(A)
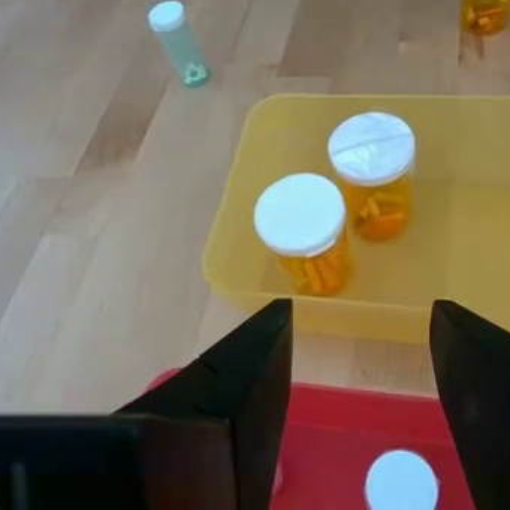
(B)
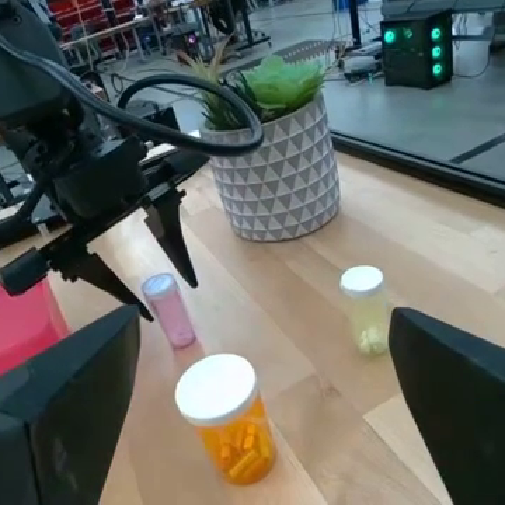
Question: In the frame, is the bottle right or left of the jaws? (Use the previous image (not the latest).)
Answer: left

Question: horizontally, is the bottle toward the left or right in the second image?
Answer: right

